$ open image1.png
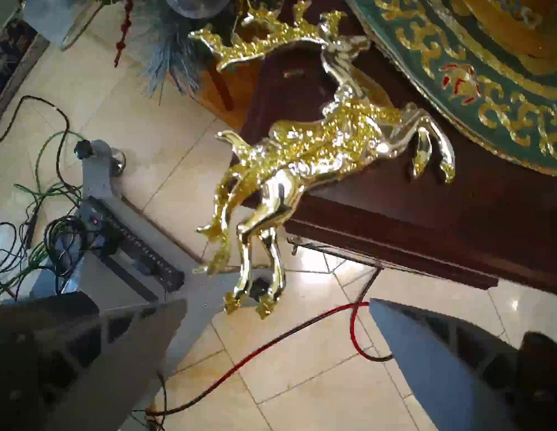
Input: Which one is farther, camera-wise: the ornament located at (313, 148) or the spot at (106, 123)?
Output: From the camera's viewpoint, the farther of the ornament located at (313, 148) and the spot at (106, 123) is the spot at (106, 123).
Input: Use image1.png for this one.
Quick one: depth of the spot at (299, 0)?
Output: The z-distance from the camera to the spot at (299, 0) is 13.6 centimeters.
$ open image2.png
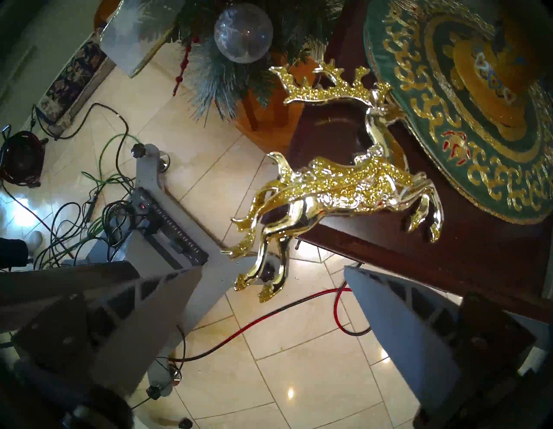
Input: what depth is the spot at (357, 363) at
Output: By my estimate, the spot at (357, 363) is 73.7 centimeters from the camera.
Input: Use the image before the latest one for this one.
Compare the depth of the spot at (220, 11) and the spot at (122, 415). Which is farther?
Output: In terms of distance to the camera, between the spot at (220, 11) and the spot at (122, 415) the larger belongs to the spot at (220, 11).
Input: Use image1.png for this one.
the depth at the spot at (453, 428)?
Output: The estimated depth of the spot at (453, 428) from the camera is 5.7 centimeters.
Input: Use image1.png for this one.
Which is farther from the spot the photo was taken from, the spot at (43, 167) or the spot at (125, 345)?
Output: Looking at the spot at (43, 167) and the spot at (125, 345), the one further back is the spot at (43, 167).
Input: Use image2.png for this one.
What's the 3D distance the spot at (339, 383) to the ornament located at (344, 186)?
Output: The segment joining the spot at (339, 383) and the ornament located at (344, 186) has a length of 95.2 centimeters.
